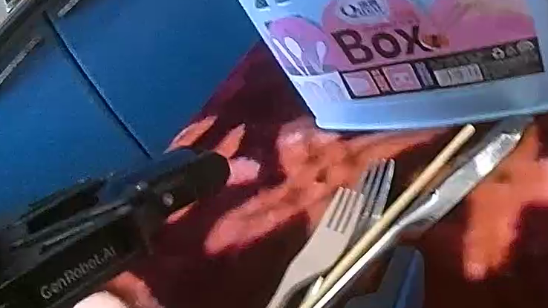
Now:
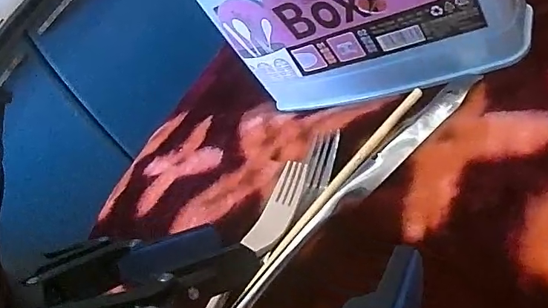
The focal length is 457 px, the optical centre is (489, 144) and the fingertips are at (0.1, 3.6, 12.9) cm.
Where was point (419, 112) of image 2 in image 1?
[473, 150]
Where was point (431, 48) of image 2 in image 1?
[487, 87]
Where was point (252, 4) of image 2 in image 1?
[309, 25]
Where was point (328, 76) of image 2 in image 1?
[378, 102]
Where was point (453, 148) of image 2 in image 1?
[510, 190]
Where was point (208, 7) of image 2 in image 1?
[258, 21]
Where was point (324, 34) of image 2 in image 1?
[381, 63]
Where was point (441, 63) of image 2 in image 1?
[494, 101]
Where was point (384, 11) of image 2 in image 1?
[446, 48]
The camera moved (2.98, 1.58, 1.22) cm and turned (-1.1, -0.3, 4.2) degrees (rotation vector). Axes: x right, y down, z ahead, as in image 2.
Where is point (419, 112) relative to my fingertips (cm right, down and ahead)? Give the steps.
In image 1: (473, 150)
Lens distortion: small
Corrected for the turn = (473, 150) rotated by (1.1, 0.3, -4.2) degrees = (476, 142)
Disparity in x = 476 - 419 = 57 px
Pixels from centre = 476 - 489 = -13 px
Depth = (focal length * move right - pixels from centre * move ahead) / disparity = (457 * 2.98 - (-13) * 1.22) / 57 = (1361.86 - (-15.86)) / 57 = 1377.72 / 57 = 24.2 cm
Right of the camera = (x - centre x) * depth / focal length = (419 - 489) * 24.2 / 457 = -3.7 cm
Down from the camera = (y - centre y) * depth / focal length = (112 - 144) * 24.2 / 457 = -1.7 cm
Offset = (right, down, depth) - fingertips = (-3.7, -1.7, 24.2) - (0.1, 3.6, 12.9) = (-3.8, -5.3, 11.3) cm
Between the fingers? no
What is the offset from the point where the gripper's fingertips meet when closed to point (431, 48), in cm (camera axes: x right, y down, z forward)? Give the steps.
In image 1: (487, 87)
Lens distortion: small
Corrected for the turn = (487, 87) rotated by (1.1, 0.3, -4.2) degrees = (485, 78)
Disparity in x = 485 - 431 = 54 px
Pixels from centre = 485 - 489 = -4 px
Depth = (focal length * move right - pixels from centre * move ahead) / disparity = (457 * 2.98 - (-4) * 1.22) / 54 = (1361.86 - (-4.88)) / 54 = 1366.74 / 54 = 25.3 cm
Right of the camera = (x - centre x) * depth / focal length = (431 - 489) * 25.3 / 457 = -3.2 cm
Down from the camera = (y - centre y) * depth / focal length = (48 - 144) * 25.3 / 457 = -5.3 cm
Offset = (right, down, depth) - fingertips = (-3.2, -5.3, 25.3) - (0.1, 3.6, 12.9) = (-3.3, -8.9, 12.4) cm
Between the fingers? no
